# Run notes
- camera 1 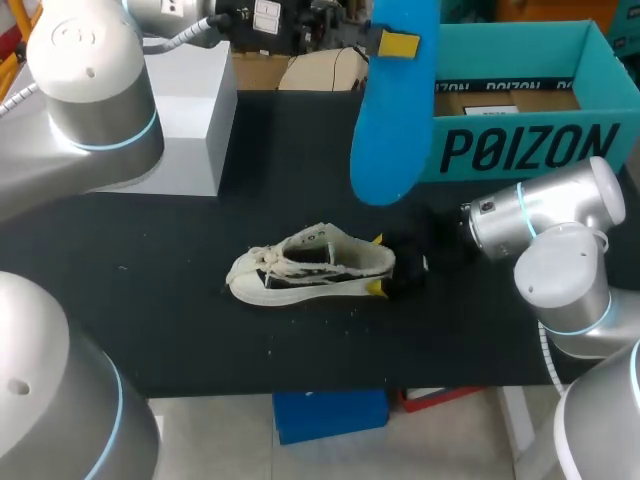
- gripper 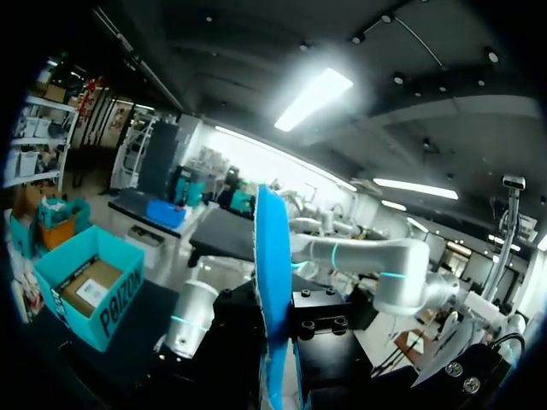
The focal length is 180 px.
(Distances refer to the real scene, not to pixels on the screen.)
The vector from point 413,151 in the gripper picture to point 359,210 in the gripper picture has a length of 2.9 metres.
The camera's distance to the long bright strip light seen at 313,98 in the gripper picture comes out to 1.8 metres.
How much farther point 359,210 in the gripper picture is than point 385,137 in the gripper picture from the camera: 2.8 metres.
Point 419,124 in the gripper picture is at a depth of 2.0 metres.
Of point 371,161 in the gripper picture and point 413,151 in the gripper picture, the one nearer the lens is point 413,151 in the gripper picture.
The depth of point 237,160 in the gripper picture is 4.7 metres.
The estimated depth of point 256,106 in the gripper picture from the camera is 3.7 metres.
